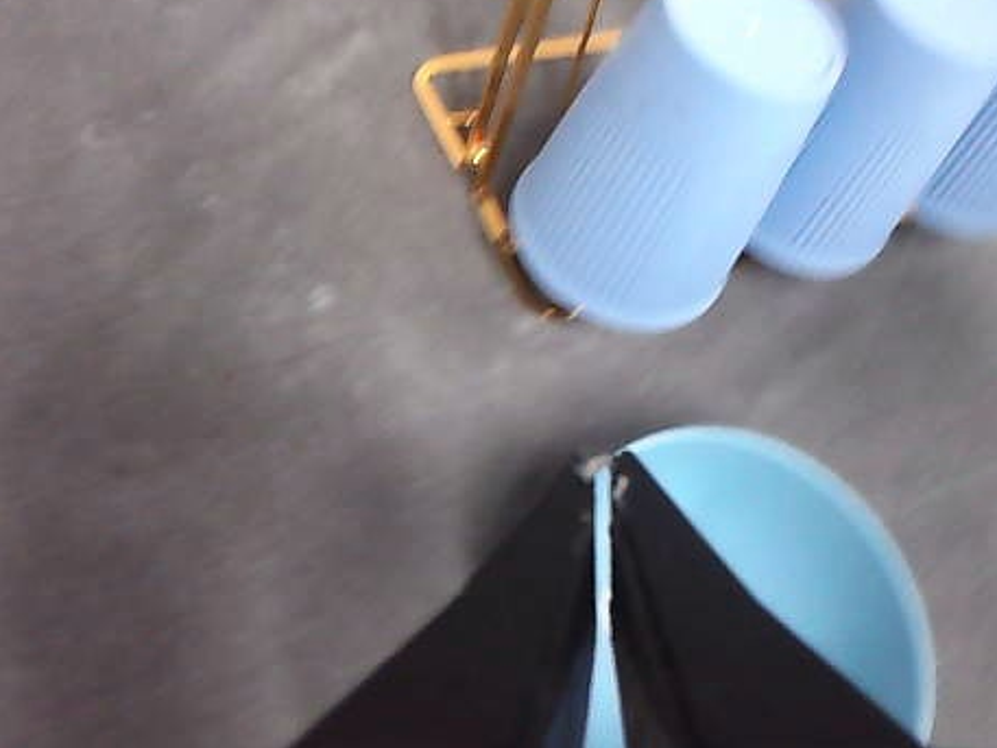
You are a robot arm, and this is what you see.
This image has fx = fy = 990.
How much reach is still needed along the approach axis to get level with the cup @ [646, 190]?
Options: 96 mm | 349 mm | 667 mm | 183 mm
183 mm
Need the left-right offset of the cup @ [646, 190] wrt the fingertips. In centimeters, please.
1.2 cm right
